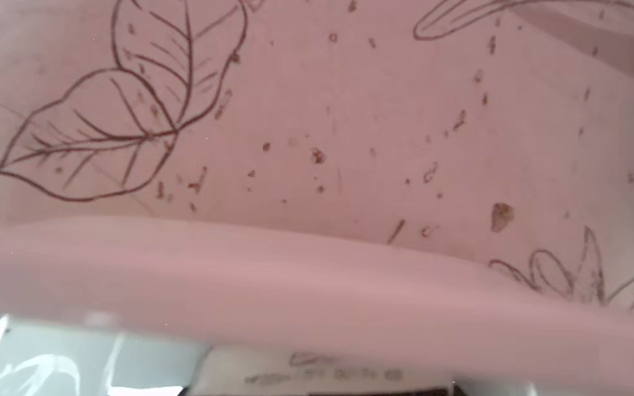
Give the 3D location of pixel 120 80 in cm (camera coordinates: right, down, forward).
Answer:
(-4.3, -2.4, 9.5)

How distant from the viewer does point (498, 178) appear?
98 mm

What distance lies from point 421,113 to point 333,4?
3.0 cm

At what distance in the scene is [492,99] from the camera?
0.314 feet

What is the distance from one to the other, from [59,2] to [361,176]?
0.075 metres

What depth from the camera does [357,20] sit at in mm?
93

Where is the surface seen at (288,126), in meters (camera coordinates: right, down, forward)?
(-0.006, -0.015, 0.096)

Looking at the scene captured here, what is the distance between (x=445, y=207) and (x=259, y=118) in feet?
0.150

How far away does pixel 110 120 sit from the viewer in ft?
0.314

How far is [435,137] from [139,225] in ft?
0.226

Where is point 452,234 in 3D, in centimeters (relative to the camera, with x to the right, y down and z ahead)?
(3.1, 0.7, 10.0)

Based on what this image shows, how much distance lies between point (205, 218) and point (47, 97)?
0.043 m

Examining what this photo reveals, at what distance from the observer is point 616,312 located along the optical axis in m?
0.102

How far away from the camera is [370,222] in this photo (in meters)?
0.099

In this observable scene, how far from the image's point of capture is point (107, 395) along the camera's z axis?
101 millimetres

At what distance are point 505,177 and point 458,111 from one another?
0.058ft

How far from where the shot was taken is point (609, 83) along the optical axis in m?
0.095

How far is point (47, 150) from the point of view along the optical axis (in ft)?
0.317
